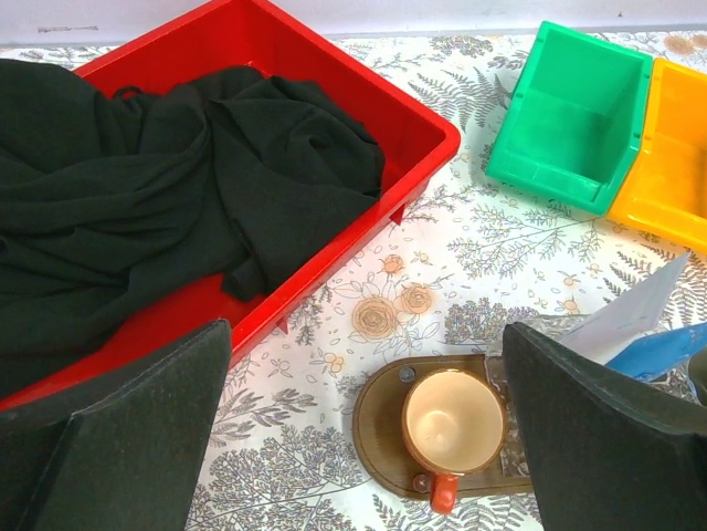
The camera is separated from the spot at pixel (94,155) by 37.5 centimetres.
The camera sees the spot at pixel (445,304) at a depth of 41.4 centimetres.
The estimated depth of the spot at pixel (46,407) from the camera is 8.3 centimetres.
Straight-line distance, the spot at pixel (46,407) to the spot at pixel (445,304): 35.7 centimetres.
